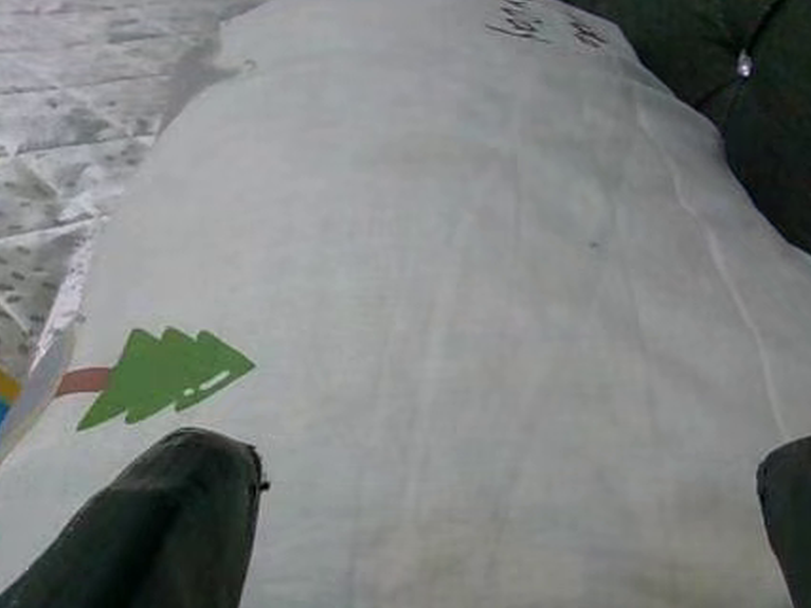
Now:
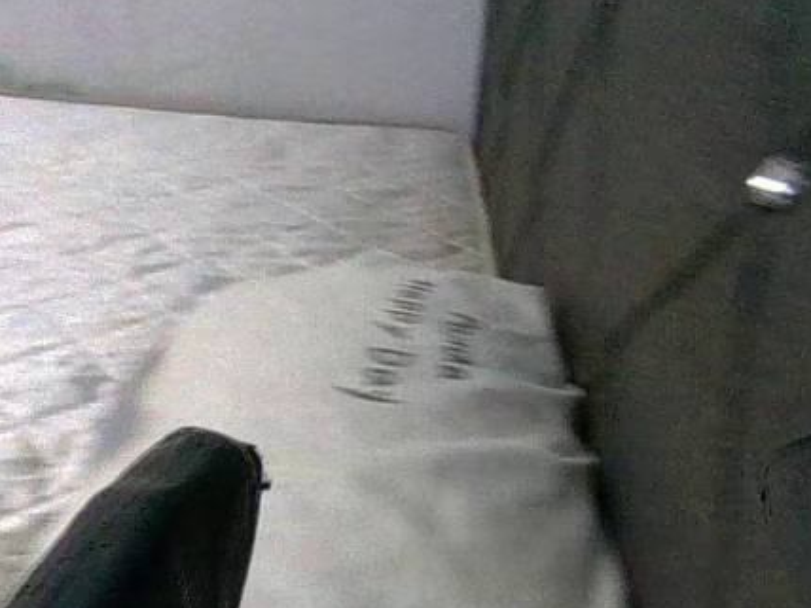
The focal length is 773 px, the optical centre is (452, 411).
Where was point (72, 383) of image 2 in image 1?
[68, 123]
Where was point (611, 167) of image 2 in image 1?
out of view
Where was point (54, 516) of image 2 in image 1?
[78, 239]
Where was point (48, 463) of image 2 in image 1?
[56, 192]
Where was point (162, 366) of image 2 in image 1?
[230, 42]
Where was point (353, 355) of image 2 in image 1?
[480, 10]
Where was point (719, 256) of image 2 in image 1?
out of view
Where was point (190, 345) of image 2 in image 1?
[262, 22]
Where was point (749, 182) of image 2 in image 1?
out of view
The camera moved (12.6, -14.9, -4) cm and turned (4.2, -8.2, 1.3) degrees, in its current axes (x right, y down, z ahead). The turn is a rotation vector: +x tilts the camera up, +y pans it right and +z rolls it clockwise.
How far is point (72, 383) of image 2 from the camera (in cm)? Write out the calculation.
Match in image 1: (68, 123)
Lens distortion: small
Without the rotation = (68, 123) rotated by (-4.2, 8.2, -1.3) degrees = (199, 207)
Shift in y = 207 − 383 = -176 px
Pixels from centre = 207 − 411 = -204 px
Depth = (focal length × move down − pixels from centre × move ahead) ÷ shift = (773 × (-14.9) − (-204) × (-4)) ÷ (-176) = (-11517.7 − 816) ÷ (-176) = -12333.7 ÷ (-176) = 70.1 cm
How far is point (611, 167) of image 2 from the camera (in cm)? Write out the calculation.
Match in image 1: out of view, so can't triangulate
Depth by eye ≈ 46.5 cm
